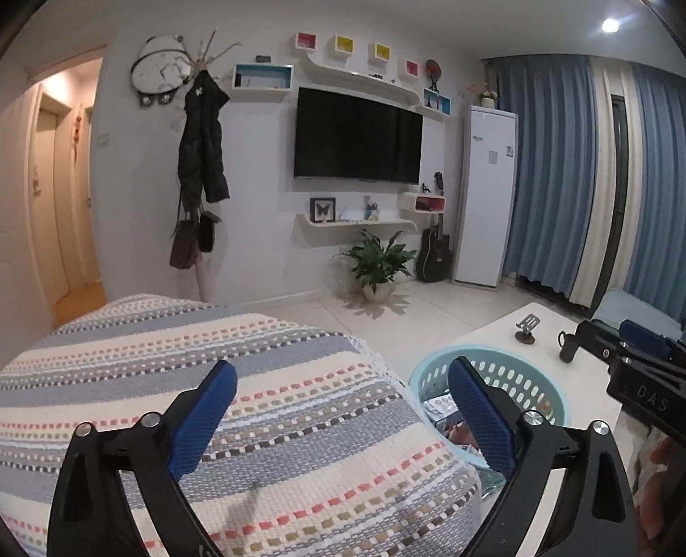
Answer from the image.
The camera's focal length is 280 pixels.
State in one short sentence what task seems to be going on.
The grippers seem to be about to handle something near the striped cover and the basket, but the exact task isn't clear.

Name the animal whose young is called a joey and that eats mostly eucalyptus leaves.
The koala

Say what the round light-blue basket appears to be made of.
Plastic

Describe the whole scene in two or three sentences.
This is a living room with a television mounted on a white wall, surrounded by small shelves, with a potted plant and a guitar below. A striped cover is spread in the foreground, next to a basket holding some items and a white table. Blue and cream curtains hang on the right, and a dark jacket and bags hang from a coat stand on the left.

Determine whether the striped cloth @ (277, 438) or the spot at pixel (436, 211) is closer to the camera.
the striped cloth @ (277, 438)

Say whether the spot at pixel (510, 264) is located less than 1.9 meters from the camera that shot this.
no

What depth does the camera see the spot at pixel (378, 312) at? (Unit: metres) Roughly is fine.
approx. 1.9 meters

